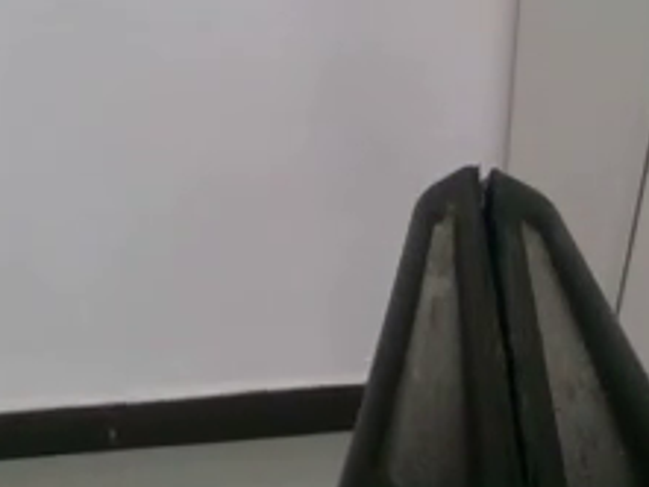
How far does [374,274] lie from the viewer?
30.81 inches

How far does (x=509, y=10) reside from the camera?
2.121ft

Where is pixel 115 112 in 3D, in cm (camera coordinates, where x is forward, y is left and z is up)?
(68.1, 14.4, 9.2)

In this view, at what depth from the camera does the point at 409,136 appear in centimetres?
70.4

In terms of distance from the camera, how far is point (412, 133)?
70.3cm

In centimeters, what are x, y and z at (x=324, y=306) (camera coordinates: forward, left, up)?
(80.7, -0.2, -5.2)

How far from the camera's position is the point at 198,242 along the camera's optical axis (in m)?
0.756

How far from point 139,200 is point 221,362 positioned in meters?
0.180

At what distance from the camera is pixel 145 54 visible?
65.7 cm

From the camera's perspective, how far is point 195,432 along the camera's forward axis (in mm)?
867

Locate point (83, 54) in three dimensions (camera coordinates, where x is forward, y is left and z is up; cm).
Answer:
(65.4, 15.9, 12.7)

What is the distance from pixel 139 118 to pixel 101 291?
0.538ft

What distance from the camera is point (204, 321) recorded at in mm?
807

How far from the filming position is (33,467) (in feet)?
2.887
